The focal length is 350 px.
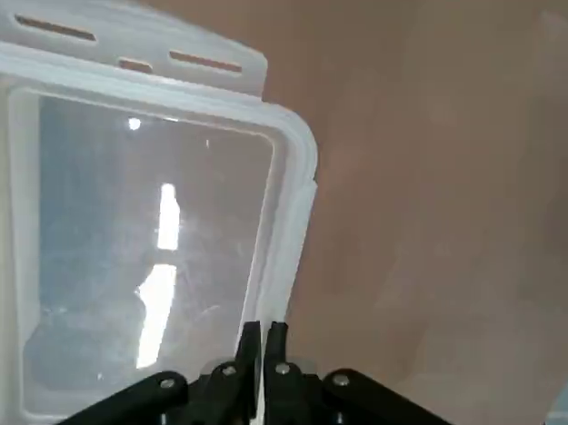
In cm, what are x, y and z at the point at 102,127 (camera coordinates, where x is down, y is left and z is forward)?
(-5.7, 12.3, 23.7)

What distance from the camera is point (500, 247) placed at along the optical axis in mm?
335

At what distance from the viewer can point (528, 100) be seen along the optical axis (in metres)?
0.288

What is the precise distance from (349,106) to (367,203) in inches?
3.21

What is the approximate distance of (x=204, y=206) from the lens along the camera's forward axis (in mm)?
266

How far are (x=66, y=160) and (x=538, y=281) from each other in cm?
44.1

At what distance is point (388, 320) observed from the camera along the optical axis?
1.122 ft

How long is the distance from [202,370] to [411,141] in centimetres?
27.0

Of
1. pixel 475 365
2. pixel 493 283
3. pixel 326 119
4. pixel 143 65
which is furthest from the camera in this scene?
pixel 475 365

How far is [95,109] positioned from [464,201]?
0.990 feet

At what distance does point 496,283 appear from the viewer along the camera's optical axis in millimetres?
349

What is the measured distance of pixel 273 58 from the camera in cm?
24.7

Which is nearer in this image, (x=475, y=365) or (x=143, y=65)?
(x=143, y=65)

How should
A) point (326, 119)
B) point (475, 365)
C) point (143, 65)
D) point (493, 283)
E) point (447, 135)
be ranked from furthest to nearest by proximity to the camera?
point (475, 365)
point (493, 283)
point (447, 135)
point (326, 119)
point (143, 65)

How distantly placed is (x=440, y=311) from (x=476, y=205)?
0.367 ft

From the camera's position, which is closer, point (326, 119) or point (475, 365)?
point (326, 119)

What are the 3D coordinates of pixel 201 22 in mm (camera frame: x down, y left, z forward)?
(-126, 55, 232)

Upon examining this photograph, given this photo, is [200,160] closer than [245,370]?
No

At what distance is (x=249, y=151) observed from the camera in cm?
25.7

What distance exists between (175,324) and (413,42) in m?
0.292

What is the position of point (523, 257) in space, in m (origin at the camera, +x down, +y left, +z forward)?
(0.044, -0.236, 0.343)

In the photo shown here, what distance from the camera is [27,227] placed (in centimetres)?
25.1

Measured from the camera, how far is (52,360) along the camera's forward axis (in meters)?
0.286
